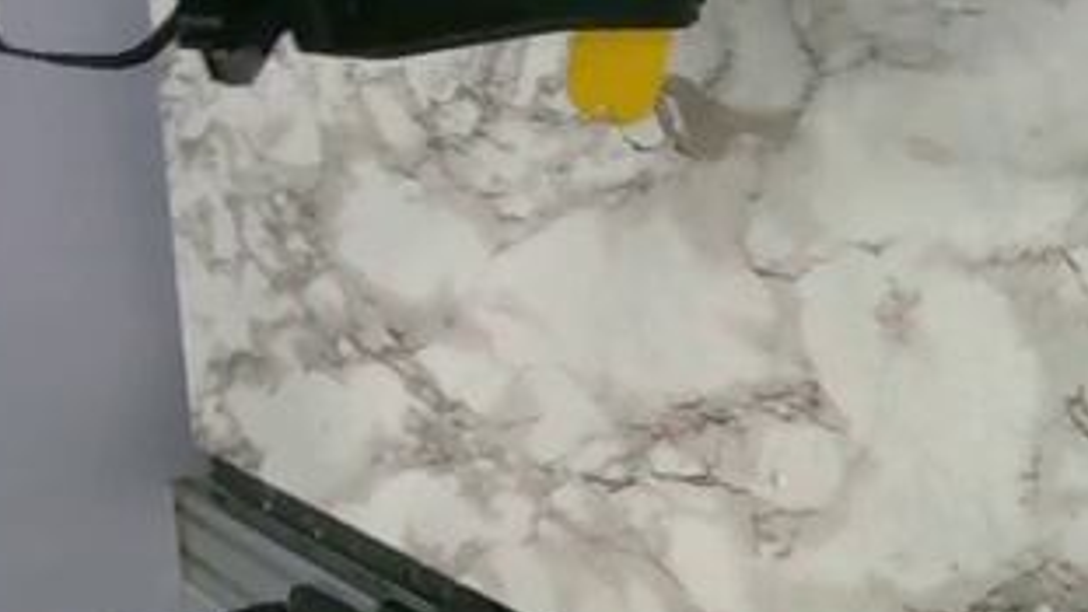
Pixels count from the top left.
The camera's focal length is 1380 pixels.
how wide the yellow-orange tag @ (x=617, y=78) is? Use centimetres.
2.1 centimetres

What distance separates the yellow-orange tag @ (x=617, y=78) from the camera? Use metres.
0.310 metres

